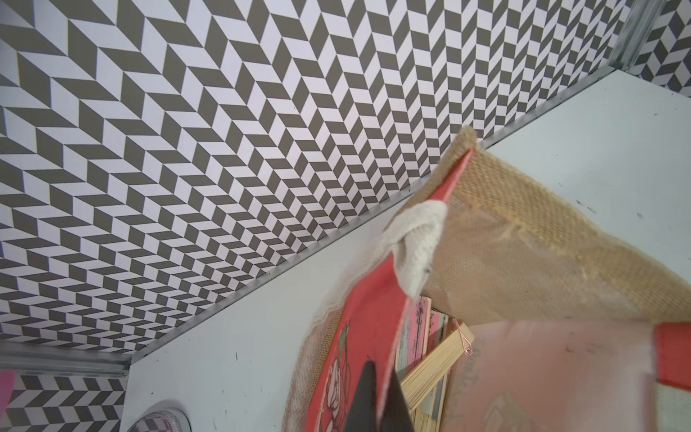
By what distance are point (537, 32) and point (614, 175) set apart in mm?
240

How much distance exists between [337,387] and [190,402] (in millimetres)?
501

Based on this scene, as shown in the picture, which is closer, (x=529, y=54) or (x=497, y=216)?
(x=497, y=216)

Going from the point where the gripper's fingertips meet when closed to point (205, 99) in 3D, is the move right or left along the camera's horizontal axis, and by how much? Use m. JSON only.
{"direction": "left", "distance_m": 0.176}

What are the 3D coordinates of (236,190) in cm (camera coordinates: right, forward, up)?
(-18.8, 35.4, 5.5)

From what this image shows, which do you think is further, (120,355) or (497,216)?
(120,355)

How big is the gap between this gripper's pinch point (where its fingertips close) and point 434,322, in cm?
24.6

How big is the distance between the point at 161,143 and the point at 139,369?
1.510ft

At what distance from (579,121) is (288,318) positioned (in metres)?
0.635

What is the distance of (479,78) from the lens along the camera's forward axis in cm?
38.8

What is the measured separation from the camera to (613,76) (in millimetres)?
477

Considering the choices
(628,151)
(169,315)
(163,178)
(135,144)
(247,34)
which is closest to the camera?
(247,34)

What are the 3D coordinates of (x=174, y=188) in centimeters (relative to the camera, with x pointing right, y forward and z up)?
(-25.1, 31.6, 5.2)

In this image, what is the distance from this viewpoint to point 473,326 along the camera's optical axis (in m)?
0.314

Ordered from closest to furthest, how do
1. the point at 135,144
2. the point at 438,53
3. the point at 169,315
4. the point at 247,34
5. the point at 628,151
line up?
1. the point at 247,34
2. the point at 135,144
3. the point at 438,53
4. the point at 628,151
5. the point at 169,315

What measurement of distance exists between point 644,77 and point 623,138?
197mm

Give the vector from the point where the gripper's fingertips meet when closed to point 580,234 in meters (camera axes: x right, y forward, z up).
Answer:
(0.125, 0.045, 0.049)

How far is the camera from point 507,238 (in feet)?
0.538

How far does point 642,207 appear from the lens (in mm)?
342

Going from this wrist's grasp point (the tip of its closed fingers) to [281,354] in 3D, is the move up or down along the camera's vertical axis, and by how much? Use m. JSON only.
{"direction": "down", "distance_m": 0.143}

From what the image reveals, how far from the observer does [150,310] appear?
17.74 inches

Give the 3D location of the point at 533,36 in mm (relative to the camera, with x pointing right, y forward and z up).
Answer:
(261, 374, 284)

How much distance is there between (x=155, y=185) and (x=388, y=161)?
0.340 metres

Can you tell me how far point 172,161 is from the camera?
11.58 inches

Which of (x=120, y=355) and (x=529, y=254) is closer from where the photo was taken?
(x=529, y=254)

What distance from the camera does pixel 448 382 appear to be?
30.7 cm

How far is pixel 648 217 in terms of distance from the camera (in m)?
0.334
